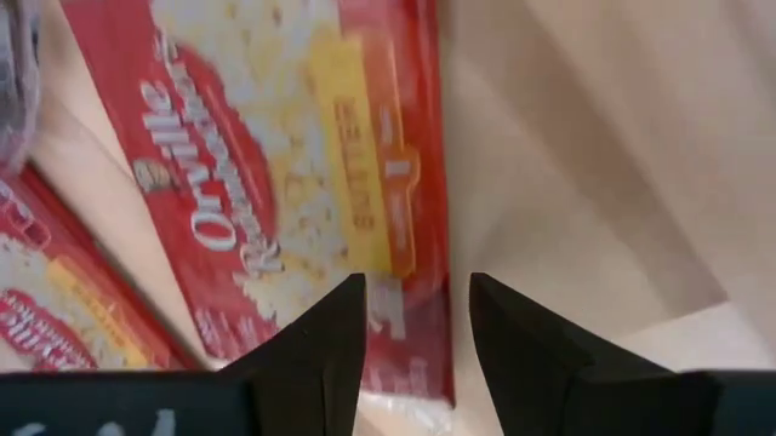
**Relative to where the hand is now, is the red popcorn bag located at (79,326) left or right?**
left

**My camera shows the red popcorn bag located at (79,326); should I move up or down in this frame to point straight at it?**
down

**How far is the red popcorn bag located at (79,326) beyond where the jaws currently end, along the gripper axis?**
63 millimetres

